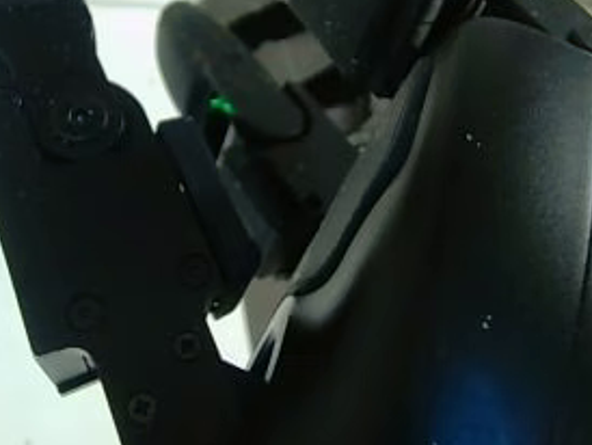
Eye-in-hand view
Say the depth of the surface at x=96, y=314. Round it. about 7 cm
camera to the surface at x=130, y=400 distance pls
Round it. about 7 cm
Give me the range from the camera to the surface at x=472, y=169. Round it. about 6 cm
